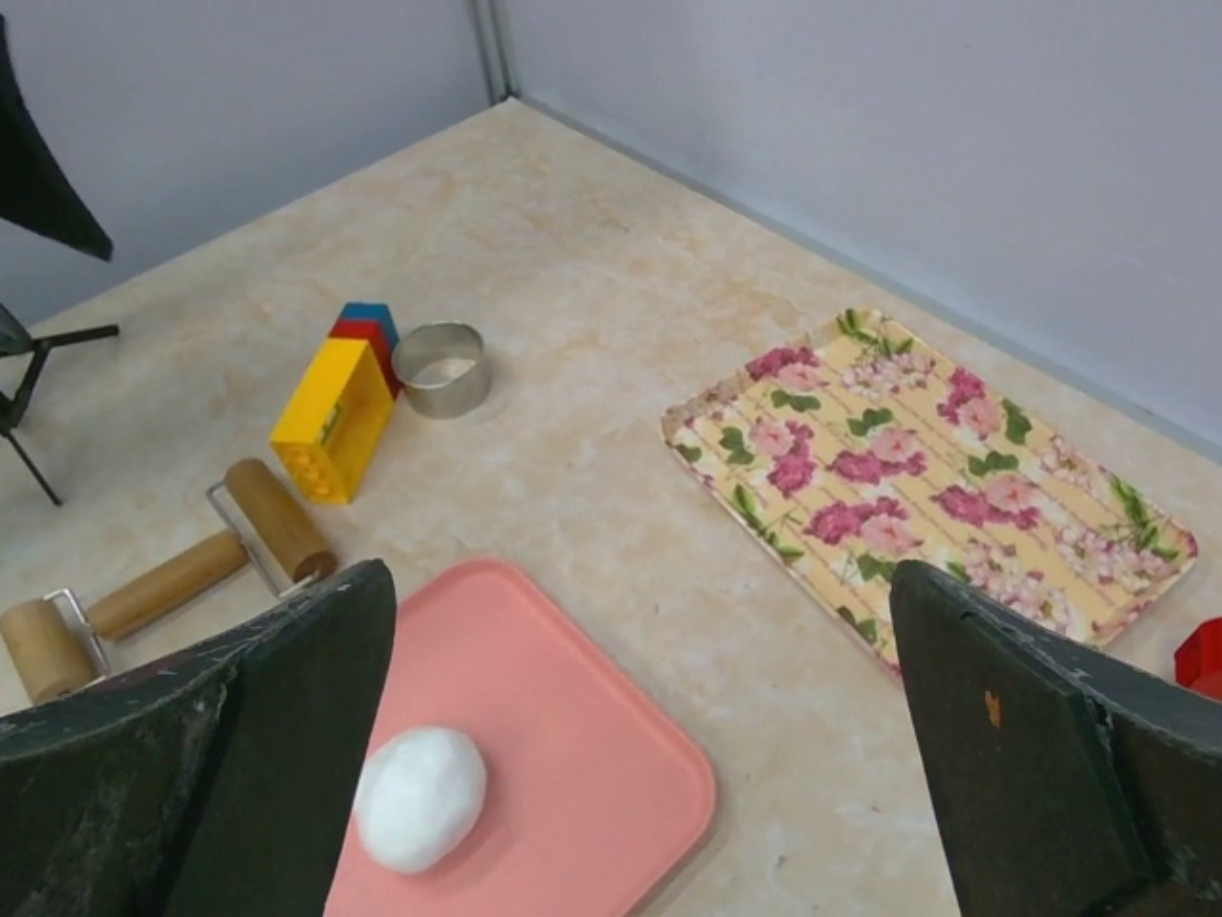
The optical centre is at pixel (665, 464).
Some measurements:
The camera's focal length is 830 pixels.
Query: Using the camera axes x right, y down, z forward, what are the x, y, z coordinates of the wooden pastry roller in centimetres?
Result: (-35.1, 10.1, 46.9)
